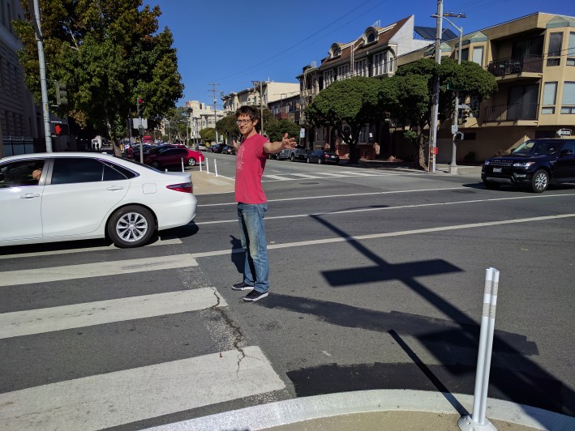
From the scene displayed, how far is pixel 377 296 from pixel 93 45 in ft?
69.2

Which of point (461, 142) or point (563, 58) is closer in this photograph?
point (563, 58)

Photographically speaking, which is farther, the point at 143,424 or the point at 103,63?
the point at 103,63

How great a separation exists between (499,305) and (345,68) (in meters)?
50.7

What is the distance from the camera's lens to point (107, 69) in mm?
20946

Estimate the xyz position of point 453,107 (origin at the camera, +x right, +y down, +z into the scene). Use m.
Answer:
(10.33, -6.73, 27.44)

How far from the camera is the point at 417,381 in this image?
3222mm

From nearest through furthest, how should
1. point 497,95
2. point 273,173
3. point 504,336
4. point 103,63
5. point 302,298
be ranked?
point 504,336, point 302,298, point 103,63, point 273,173, point 497,95

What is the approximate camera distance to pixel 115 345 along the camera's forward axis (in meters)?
3.80

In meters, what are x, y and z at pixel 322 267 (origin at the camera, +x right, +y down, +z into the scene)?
(0.48, 0.72, 6.07)

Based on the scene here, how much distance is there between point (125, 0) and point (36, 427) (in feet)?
79.2

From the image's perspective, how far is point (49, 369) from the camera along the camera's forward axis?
342cm

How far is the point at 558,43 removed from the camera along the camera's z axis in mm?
28375

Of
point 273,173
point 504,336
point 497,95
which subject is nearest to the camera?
point 504,336

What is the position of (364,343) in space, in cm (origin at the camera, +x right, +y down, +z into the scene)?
(66, 111, 380)

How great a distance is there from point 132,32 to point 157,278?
69.7 ft

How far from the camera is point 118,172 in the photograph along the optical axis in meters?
7.12

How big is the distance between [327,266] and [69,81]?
19772 mm

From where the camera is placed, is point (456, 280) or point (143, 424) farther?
point (456, 280)

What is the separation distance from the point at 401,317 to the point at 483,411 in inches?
69.6

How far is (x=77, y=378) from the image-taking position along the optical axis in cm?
329

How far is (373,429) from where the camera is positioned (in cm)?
267

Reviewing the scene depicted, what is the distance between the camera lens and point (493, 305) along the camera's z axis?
2.45 m
